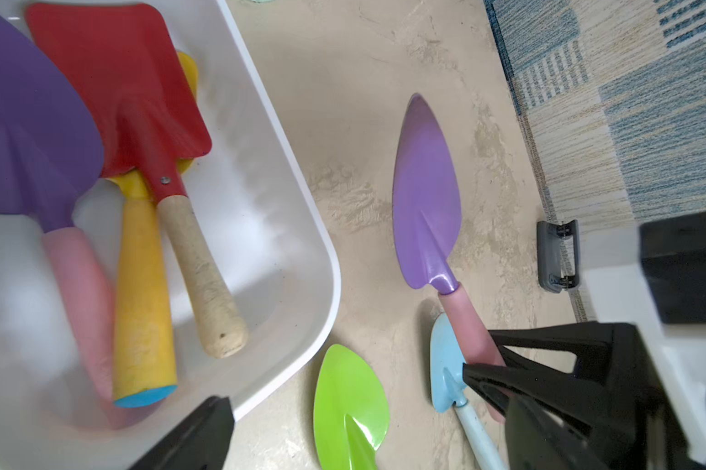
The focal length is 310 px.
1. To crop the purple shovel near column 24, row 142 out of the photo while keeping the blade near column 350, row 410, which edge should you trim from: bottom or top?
Top
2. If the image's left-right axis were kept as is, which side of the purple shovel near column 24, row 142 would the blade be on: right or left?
Right
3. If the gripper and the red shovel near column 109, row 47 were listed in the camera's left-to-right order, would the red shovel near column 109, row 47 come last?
No
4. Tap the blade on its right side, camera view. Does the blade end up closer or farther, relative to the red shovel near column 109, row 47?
Closer
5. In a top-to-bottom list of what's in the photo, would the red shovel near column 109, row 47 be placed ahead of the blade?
Yes
